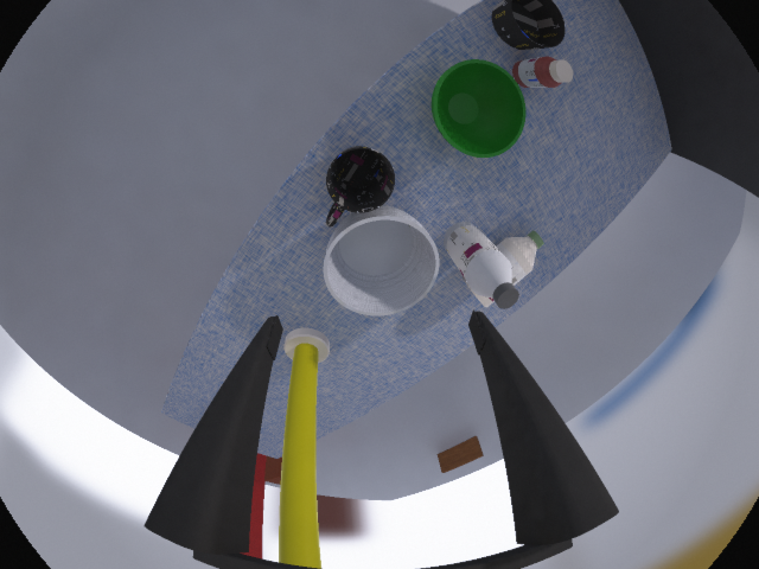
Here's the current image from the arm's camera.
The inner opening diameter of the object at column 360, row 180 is 2.7 in.
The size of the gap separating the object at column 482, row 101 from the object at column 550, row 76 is 1.5 in.
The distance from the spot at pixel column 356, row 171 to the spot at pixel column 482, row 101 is 7.9 in.
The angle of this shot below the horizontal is 54°.
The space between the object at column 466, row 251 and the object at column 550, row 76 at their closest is 9.2 in.
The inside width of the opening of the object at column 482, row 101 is 4.5 in.
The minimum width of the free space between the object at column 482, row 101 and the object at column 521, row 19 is 2.6 in.
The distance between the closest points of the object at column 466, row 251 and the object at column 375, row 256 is 1.3 in.
